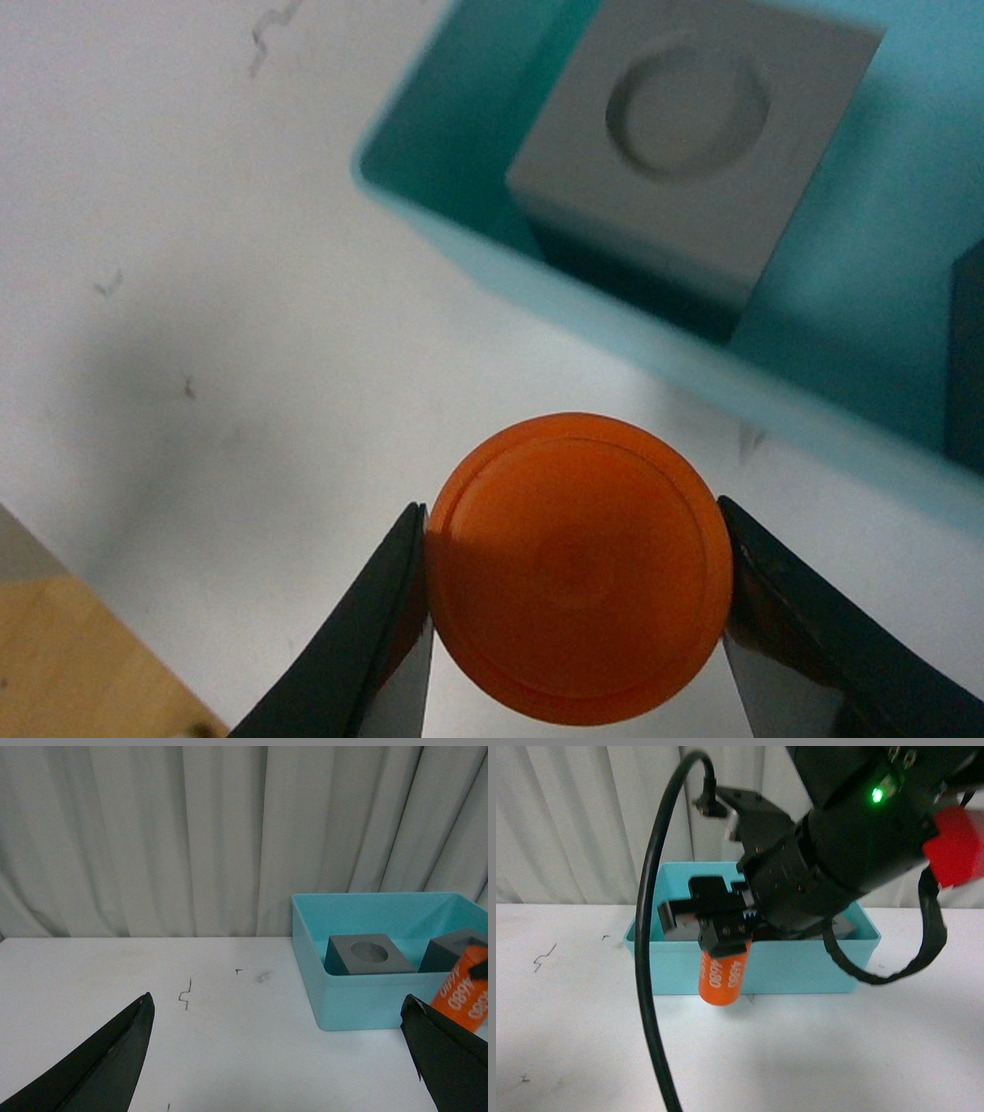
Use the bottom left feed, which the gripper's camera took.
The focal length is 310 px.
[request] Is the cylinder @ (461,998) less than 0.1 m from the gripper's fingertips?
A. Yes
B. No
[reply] B.
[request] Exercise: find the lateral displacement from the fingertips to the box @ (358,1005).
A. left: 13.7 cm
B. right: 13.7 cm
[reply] B.
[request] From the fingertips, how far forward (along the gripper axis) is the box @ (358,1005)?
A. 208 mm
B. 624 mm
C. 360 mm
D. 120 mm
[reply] A.
